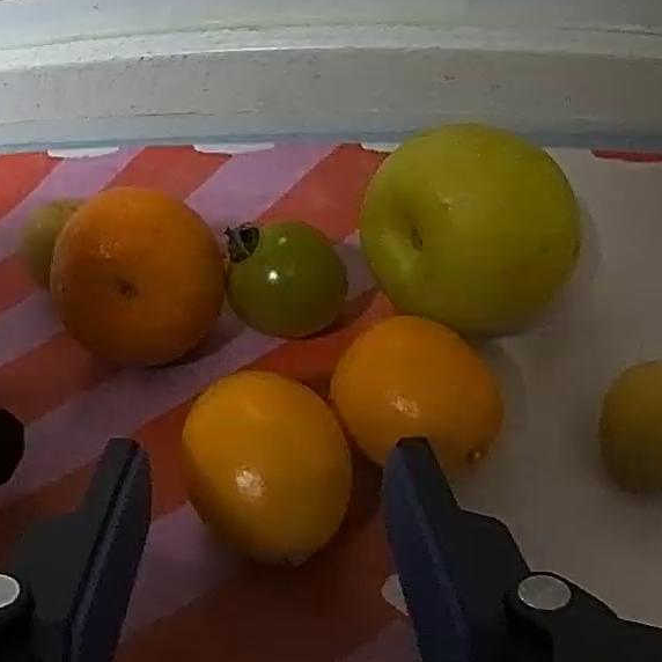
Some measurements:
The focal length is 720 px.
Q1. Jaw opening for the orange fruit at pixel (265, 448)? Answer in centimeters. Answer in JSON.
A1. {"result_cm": 3.1}

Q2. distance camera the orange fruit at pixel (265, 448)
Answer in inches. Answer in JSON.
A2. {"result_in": 4.9}

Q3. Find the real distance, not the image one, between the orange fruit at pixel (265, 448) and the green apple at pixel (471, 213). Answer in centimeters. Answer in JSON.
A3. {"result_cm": 6.1}

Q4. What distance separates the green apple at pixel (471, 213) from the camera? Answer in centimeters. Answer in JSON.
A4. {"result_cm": 13.9}

